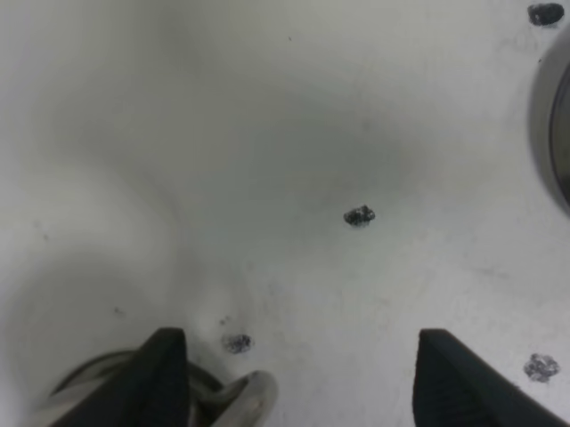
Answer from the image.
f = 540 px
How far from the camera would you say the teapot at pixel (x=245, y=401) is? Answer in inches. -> Somewhere near 8.1 in.
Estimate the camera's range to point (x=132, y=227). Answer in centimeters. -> Depth: 21.6 cm.
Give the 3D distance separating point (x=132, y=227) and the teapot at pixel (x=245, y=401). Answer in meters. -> ~0.081 m
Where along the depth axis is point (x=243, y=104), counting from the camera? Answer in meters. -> Looks like 0.208 m.
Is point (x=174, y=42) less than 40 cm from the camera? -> yep
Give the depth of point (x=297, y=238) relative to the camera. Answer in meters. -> Looks like 0.206 m.
